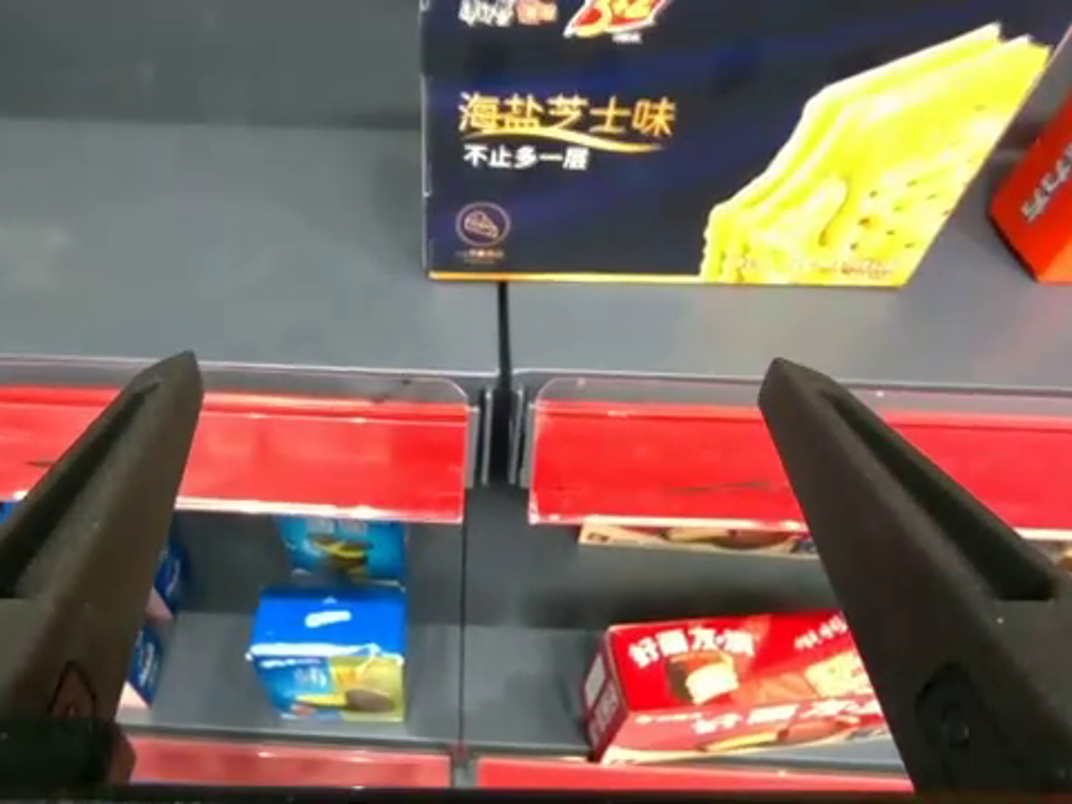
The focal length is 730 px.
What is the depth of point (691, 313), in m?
0.23
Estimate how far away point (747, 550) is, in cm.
61.7
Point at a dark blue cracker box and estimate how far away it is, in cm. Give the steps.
Position in the image: (327, 644)
Edges: (249, 654), (403, 654)
Span in the image = 403 - 249 = 154 px
Real span ≈ 9.5 cm
Distance from the camera = focal length · real span / span in the image = 730 · 9.5 / 154 = 45.0 cm
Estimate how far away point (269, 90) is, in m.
0.34
